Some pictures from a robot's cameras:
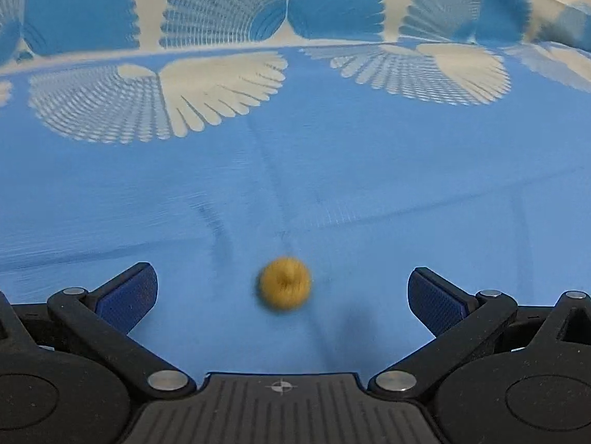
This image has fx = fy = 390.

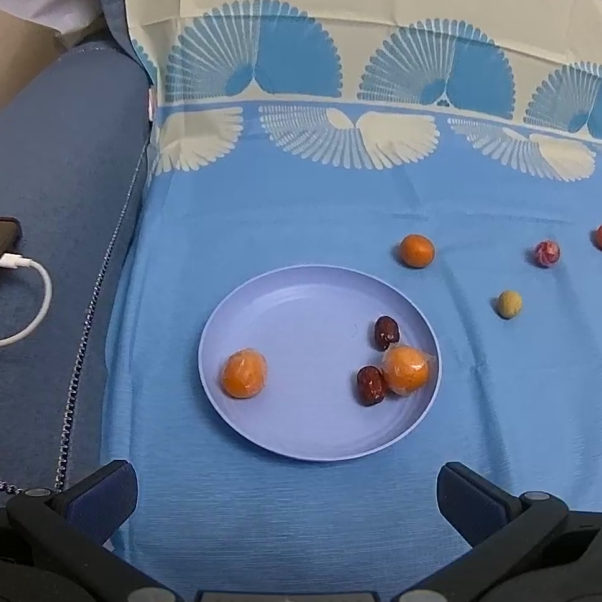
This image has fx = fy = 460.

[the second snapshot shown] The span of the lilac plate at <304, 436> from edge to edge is 200 millimetres.
